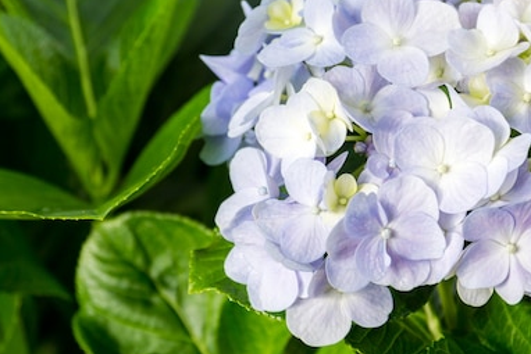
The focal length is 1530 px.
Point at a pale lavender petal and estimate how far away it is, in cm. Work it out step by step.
Location: (320, 319)
Opposite edges: (287, 325), (346, 314)
Size in the image = sqrt((346 - 287)**2 + (325 - 314)**2) = 60 px
Physical size ~ 2.0 cm
Depth = focal length * physical size / size in the image = 1530 * 2.0 / 60 = 51.0 cm
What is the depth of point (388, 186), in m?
0.488
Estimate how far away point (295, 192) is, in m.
0.492
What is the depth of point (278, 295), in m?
0.496
